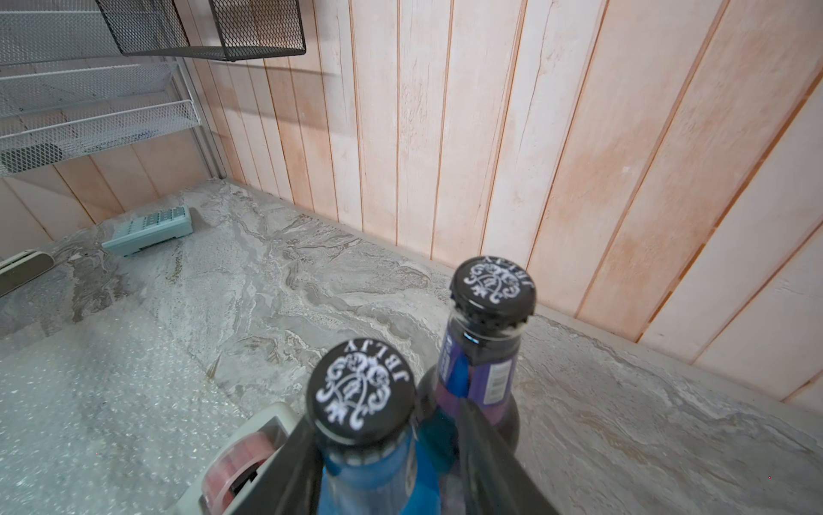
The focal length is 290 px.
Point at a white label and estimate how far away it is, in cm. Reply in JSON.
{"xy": [498, 371], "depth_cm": 10.3}
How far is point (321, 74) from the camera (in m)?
0.435
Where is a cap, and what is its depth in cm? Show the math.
Position in the image: (493, 286)
Endpoints: (451, 292), (535, 292)
Size in the image = 535 - 451 = 84 px
Real size ≈ 2.7 cm
Distance from the camera = focal length * real size / size in the image = 290 * 2.7 / 84 = 9.3 cm
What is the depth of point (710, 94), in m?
0.218
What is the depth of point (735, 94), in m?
0.211
